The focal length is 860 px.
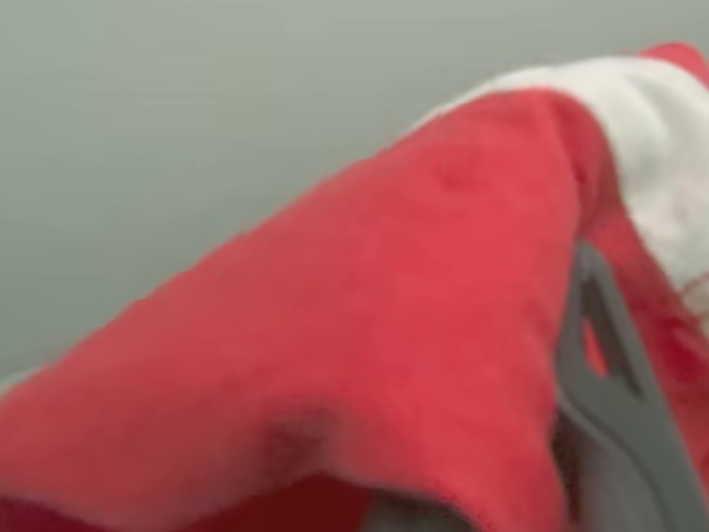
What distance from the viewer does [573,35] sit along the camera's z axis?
79.0cm

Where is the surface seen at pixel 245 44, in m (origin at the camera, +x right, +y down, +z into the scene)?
(-0.076, -0.158, 0.631)

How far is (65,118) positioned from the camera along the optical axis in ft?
1.97

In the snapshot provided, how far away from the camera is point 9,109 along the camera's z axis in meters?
0.58

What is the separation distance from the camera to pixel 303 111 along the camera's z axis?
0.69m

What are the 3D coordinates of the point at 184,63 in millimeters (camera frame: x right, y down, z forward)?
(-114, -140, 619)

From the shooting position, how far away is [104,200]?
0.65 metres

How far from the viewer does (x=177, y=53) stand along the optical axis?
0.61m

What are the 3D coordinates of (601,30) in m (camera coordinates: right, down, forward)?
(0.239, -0.234, 0.807)

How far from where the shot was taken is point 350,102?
2.324 feet

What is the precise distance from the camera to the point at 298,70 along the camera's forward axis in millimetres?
666

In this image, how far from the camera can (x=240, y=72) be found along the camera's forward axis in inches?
25.28
